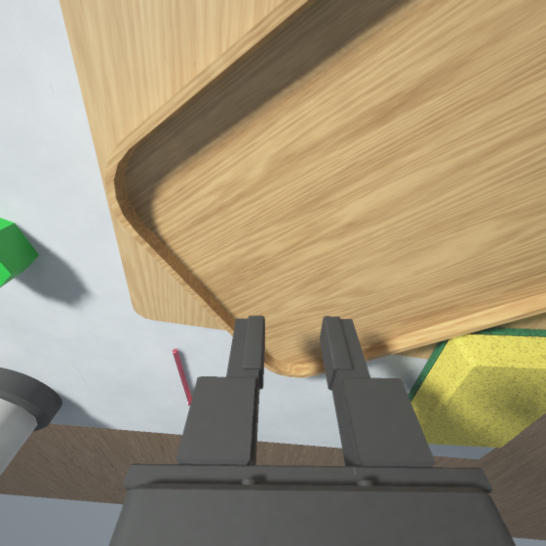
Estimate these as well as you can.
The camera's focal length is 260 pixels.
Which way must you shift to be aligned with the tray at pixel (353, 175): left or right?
Right
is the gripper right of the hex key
Yes
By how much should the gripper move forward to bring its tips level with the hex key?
Roughly 1.2 in
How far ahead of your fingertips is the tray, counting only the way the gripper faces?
Roughly 1.2 in
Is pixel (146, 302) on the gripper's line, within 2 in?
No
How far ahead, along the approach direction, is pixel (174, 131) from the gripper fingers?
Roughly 1.4 in
